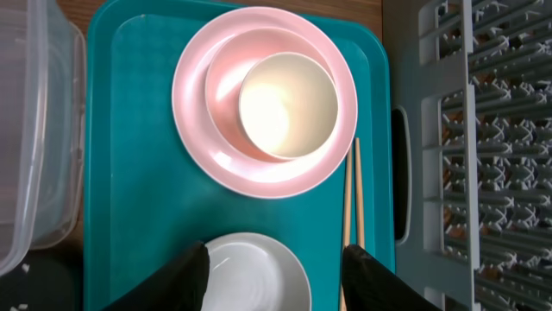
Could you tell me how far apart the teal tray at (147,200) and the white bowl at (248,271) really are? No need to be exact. 12 centimetres.
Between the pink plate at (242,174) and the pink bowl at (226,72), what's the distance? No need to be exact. 10 centimetres.
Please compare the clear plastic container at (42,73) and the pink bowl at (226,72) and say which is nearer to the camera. The clear plastic container.
